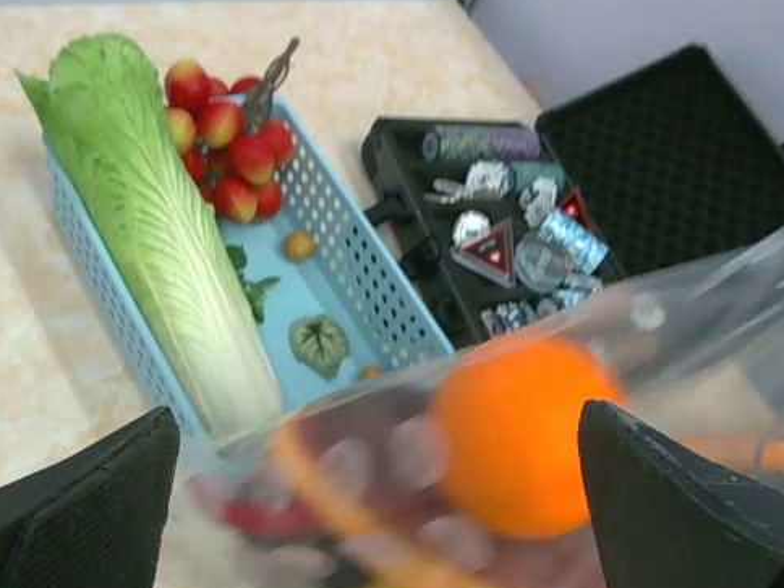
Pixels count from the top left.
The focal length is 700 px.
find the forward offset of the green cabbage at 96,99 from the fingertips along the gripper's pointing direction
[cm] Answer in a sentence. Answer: Counting only the direction the gripper points, the green cabbage at 96,99 is ahead of the jaw tips by 32.7cm.
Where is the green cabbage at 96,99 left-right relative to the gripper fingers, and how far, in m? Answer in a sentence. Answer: The TCP must translate sideways to align with the green cabbage at 96,99, by 0.188m to the left.
